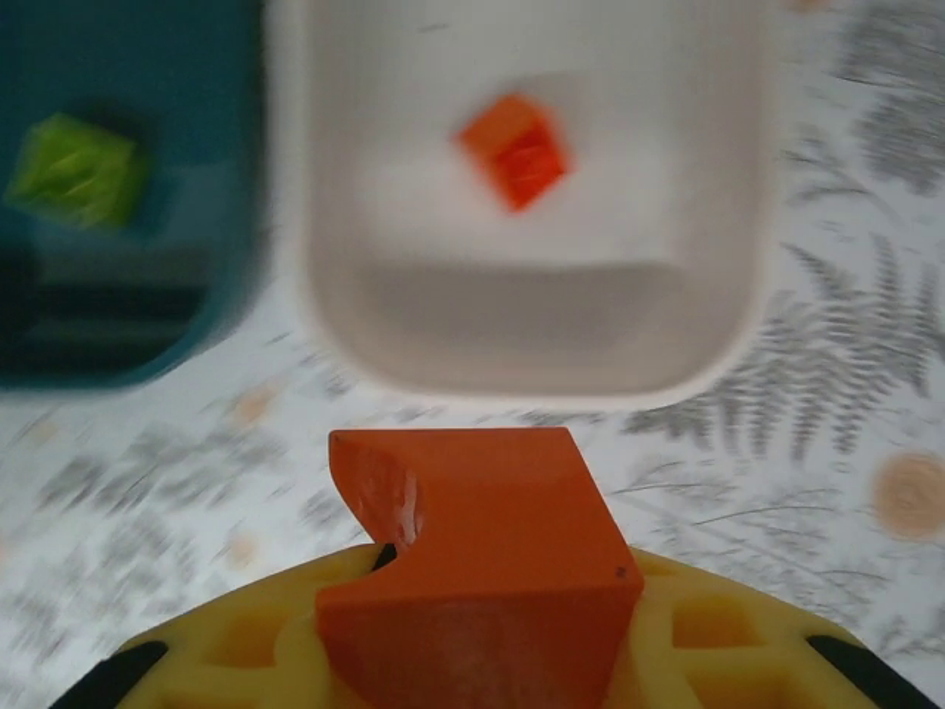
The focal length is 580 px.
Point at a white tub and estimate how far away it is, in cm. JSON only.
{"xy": [517, 355], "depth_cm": 25.1}
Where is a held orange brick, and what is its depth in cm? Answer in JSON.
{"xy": [480, 570], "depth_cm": 6.3}
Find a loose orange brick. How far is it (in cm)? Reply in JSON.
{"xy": [513, 149], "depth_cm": 22.2}
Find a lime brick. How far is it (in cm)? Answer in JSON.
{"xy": [74, 166], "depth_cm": 21.9}
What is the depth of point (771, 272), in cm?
25.7
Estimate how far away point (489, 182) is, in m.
0.248
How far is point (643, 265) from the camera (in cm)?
25.2
